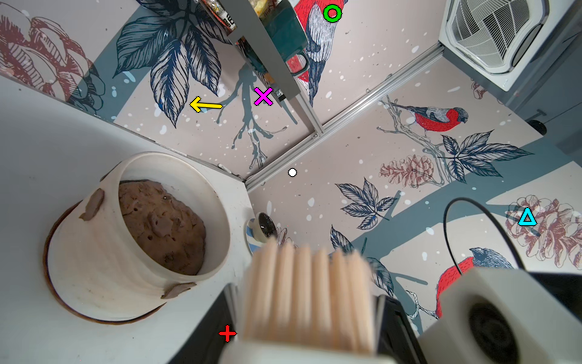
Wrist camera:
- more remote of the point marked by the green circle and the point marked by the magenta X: the point marked by the magenta X
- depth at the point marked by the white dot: 939 mm
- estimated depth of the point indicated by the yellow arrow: 617 mm
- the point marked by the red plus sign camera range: 74 mm
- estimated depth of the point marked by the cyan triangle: 570 mm
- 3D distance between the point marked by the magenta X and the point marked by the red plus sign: 693 mm
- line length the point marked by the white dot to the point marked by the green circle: 559 mm
